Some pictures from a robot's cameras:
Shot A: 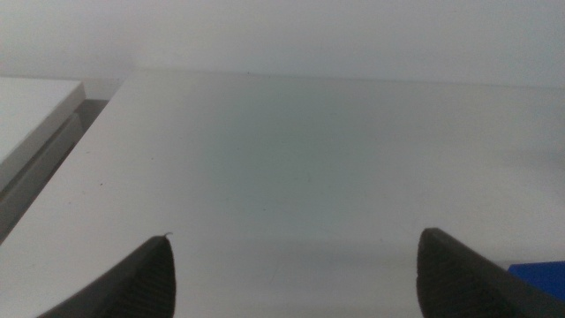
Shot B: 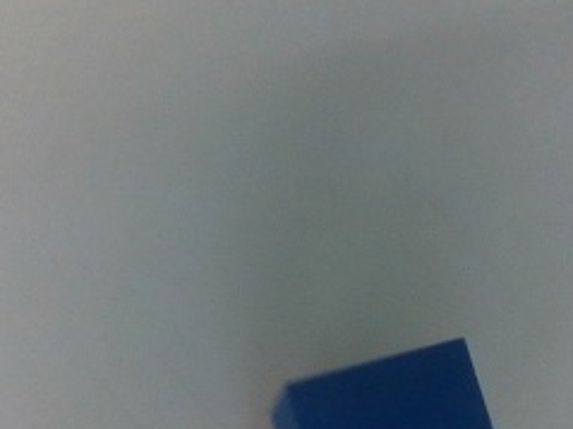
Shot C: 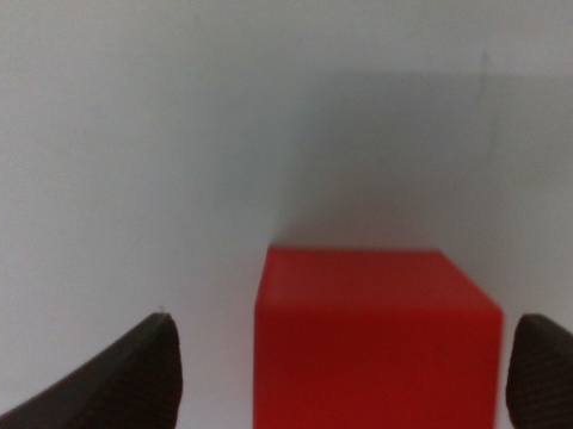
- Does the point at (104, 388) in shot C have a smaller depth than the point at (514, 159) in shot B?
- yes
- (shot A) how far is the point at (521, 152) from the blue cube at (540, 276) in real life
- 24.1 cm
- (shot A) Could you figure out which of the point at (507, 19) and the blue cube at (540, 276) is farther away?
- the point at (507, 19)
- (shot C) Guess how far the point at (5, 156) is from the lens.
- 14.5 cm
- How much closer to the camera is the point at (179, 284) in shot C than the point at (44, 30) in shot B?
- 32.1 cm
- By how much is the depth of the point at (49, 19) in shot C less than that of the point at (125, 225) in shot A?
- 19.5 cm
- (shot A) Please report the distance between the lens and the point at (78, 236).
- 32.4 cm
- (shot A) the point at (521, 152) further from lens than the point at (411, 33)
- no
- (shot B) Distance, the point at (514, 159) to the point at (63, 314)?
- 19.7 cm
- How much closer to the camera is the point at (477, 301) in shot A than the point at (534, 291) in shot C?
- 6.4 cm
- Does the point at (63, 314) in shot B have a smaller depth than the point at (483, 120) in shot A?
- yes
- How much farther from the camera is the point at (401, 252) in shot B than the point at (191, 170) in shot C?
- 29.8 cm
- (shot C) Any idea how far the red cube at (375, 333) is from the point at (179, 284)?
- 6.5 cm
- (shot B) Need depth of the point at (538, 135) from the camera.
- 46.3 cm
